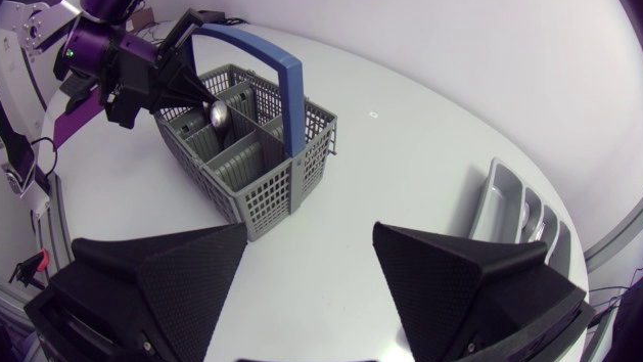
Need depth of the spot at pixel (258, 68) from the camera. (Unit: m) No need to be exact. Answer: ~0.55 metres
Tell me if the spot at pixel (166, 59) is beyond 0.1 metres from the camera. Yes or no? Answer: yes
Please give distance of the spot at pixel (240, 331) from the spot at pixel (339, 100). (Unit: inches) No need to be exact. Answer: ~18 inches
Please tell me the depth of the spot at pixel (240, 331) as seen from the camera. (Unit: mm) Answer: ~211 millimetres
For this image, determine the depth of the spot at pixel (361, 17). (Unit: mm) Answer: ~576 millimetres
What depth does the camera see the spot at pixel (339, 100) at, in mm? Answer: ~487 millimetres
